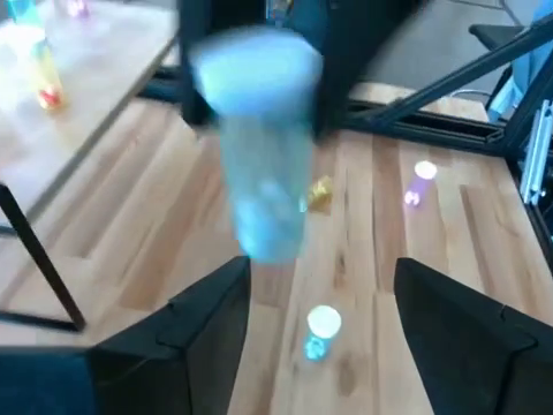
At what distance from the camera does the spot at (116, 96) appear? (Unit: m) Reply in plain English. The camera sees the spot at (116, 96) at a depth of 0.366 m.
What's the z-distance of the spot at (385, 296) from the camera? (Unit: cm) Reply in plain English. Measured from the camera, the spot at (385, 296) is 40.2 cm away.
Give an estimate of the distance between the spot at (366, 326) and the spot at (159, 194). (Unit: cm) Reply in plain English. The spot at (159, 194) lies at a distance from the spot at (366, 326) of about 30.0 cm.
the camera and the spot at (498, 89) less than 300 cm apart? Yes
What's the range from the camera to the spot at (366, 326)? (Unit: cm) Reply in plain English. In camera coordinates, the spot at (366, 326) has a depth of 37.7 cm.
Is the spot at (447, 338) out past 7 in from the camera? No
